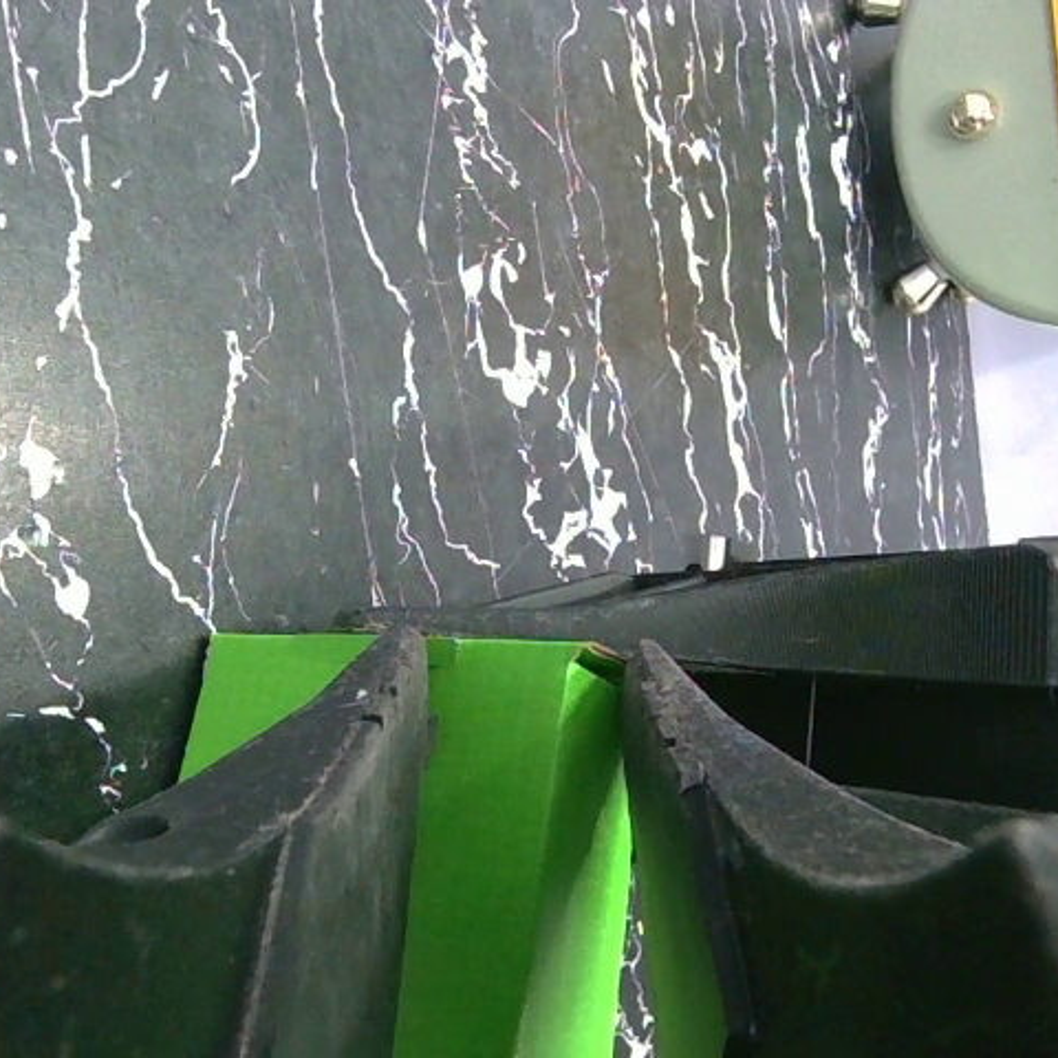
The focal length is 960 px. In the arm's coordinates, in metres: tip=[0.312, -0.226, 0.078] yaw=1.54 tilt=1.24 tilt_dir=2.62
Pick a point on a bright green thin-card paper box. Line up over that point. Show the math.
Bright green thin-card paper box: at (523, 827)
Going straight down, the gripper lands at: (255, 647)
Gap right in the picture ≈ -0.008 m (as if seen from straight overhead; perspective puts the point's pixel right of the landing spot)
Gap up in the picture ≈ -0.024 m
Picture right, in the arm's axes = (cos(yaw), sin(yaw)) = (cos(1.54), sin(1.54)) = (0.031, 1.000)
Picture up, in the arm's axes = (-sin(yaw), cos(yaw)) = (-1.000, 0.031)
Move = gap right · picture right + gap up · picture up = -0.008 · (0.031, 1.000) + (-0.024) · (-1.000, 0.031) = (0.024, -0.009) m
New position = tip + move = (0.312, -0.226) + (0.024, -0.009) = (0.336, -0.235) m
Length of the move = √(0.024² + (-0.009)²) = 0.026 m
Lined up before the move (within 0.02 m)? 0.026 ≥ 0.02, so no
